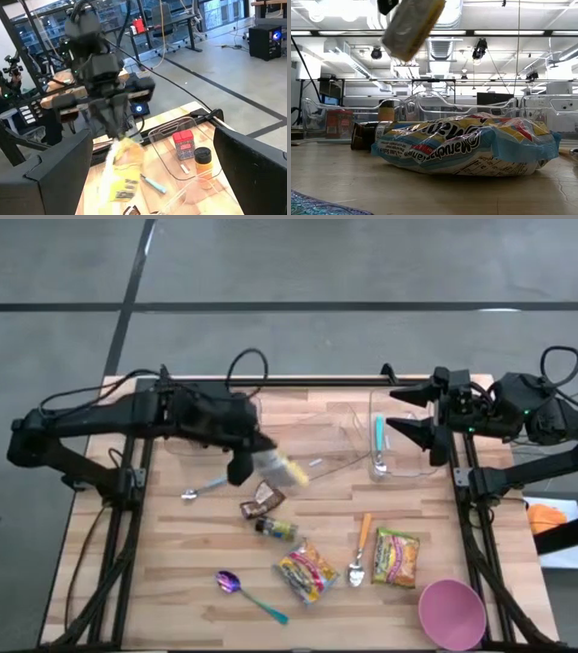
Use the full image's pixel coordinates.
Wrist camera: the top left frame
**Question:** am i right that the spot at pixel [152, 80] is further from camera than the packet at [122, 163]
(1) No (2) Yes
**Answer:** 2

**Question:** am i right that the spot at pixel [99, 79] is further from camera than the spot at pixel [25, 107]
(1) No (2) Yes
**Answer:** 1

**Question:** am i right that the spot at pixel [46, 156] is further from camera than the spot at pixel [5, 169]
(1) Yes (2) No
**Answer:** 2

**Question:** am i right that the spot at pixel [118, 57] is further from camera than the spot at pixel [243, 68]
(1) No (2) Yes
**Answer:** 1

**Question:** Roughly how far is the spot at pixel [243, 68] from the packet at [122, 163] in the actual scene?
(1) 137 inches (2) 71 inches
**Answer:** 1

**Question:** What's the distance between the spot at pixel [118, 57] and the spot at pixel [152, 80]?
(1) 6 inches (2) 1 inch (3) 3 inches (4) 2 inches
**Answer:** 3

